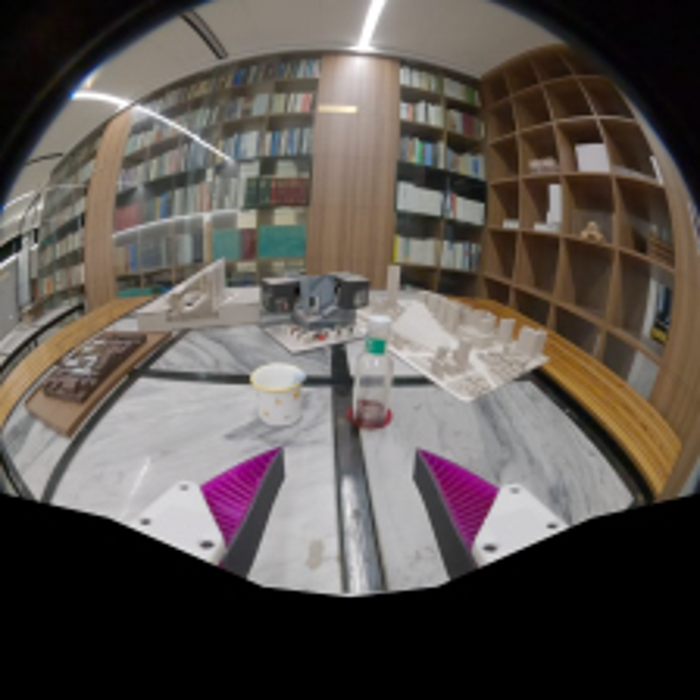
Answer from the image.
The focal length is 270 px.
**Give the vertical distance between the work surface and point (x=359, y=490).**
0.000 metres.

